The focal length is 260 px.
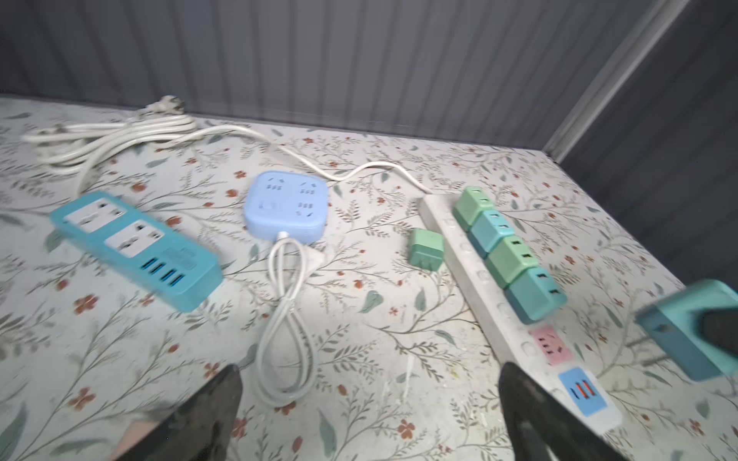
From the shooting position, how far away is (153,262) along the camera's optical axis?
23.7cm

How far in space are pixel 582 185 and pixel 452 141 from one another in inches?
14.19

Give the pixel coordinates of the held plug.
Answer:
(690,334)

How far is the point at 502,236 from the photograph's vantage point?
0.997 feet

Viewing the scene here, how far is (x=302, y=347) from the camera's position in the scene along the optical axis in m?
0.241

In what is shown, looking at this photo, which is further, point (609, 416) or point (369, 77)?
point (369, 77)

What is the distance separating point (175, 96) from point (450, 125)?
56.6cm

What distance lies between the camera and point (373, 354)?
0.258 meters

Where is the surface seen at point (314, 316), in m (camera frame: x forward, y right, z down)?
(0.269, -0.057, 0.084)

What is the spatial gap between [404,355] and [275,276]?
0.158 metres

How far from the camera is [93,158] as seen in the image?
1.025 ft

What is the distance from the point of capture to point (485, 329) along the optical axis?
0.296 m

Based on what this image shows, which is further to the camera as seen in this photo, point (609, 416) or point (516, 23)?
point (516, 23)

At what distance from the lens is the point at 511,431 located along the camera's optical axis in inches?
3.37

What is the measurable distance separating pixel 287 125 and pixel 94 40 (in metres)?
0.290

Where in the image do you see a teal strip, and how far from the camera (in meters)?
(135,247), 0.242 meters

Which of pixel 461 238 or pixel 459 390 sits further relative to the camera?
pixel 461 238

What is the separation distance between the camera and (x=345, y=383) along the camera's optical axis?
9.27 inches

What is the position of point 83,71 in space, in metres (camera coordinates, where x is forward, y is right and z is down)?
(0.415, -0.458, -0.238)
